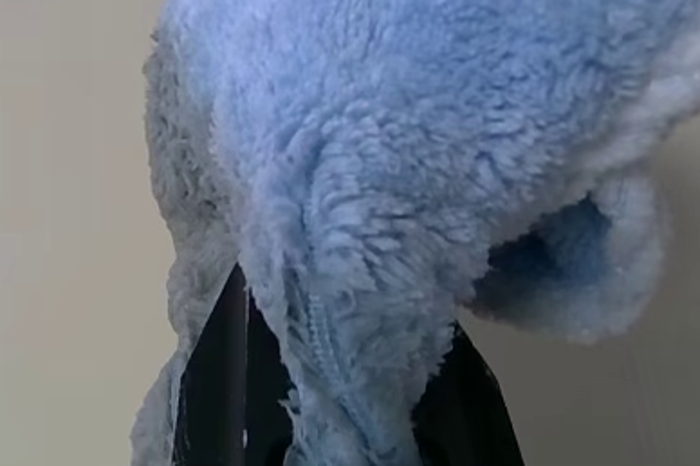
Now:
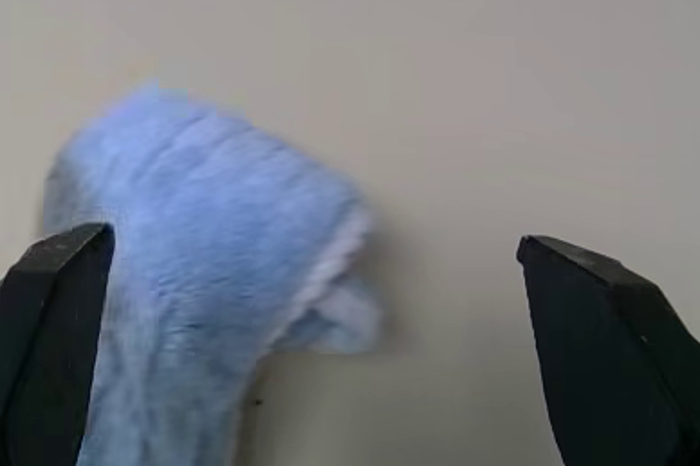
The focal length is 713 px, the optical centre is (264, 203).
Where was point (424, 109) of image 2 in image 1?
out of view
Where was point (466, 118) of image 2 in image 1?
out of view
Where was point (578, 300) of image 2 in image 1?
on the gripper
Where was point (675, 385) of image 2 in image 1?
on the gripper
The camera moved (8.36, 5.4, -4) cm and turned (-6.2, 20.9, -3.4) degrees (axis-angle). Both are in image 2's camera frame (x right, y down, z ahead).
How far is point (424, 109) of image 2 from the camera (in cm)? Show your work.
Match in image 1: out of view, so can't triangulate
Estimated depth ≈ 26.9 cm
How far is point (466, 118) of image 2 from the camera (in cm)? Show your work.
Match in image 1: out of view, so can't triangulate
Estimated depth ≈ 26.8 cm
